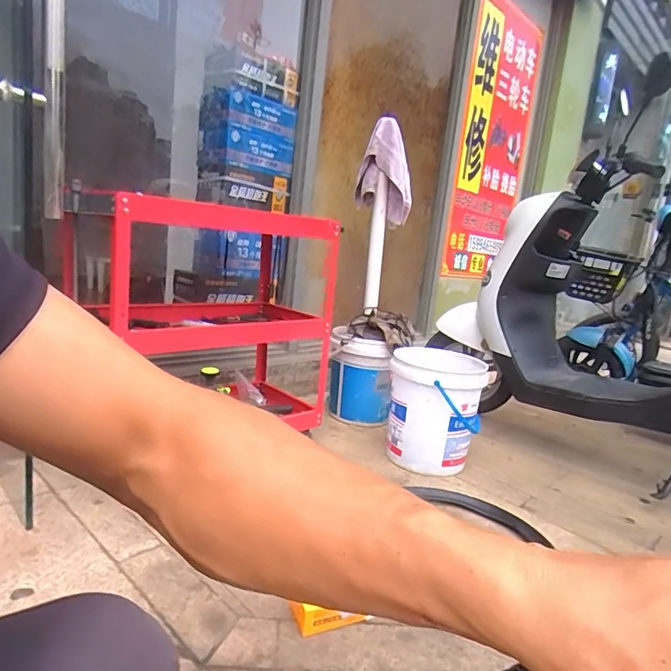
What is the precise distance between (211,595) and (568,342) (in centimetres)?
180.0

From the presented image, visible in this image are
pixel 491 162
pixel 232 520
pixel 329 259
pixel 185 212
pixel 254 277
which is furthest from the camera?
pixel 491 162

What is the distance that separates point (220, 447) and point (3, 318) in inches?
4.53

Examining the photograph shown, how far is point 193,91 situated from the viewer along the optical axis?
1.679m

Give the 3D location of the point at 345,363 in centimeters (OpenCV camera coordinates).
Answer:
(3.3, 9.6, 163.7)

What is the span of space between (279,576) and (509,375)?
1.534 m

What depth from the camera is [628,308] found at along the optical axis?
2.169 m

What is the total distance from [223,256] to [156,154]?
367mm

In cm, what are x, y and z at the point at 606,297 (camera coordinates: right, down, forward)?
(108.3, -15.4, 191.6)

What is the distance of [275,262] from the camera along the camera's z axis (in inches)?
63.72

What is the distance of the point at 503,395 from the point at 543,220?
0.622 metres

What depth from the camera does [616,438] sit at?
180.4cm

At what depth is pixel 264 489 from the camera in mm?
227

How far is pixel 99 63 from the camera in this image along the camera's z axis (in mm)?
1362

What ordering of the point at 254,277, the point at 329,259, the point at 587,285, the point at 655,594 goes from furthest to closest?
the point at 587,285 → the point at 254,277 → the point at 329,259 → the point at 655,594

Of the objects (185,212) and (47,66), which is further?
(185,212)

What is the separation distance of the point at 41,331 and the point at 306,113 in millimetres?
1657

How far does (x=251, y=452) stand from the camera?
237mm

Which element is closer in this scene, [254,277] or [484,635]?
[484,635]

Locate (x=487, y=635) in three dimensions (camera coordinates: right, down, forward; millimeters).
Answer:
(57, 114, 181)

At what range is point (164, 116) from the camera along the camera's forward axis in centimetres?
146.7

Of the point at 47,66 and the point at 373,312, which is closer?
the point at 47,66

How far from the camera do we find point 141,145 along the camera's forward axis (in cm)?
147.2
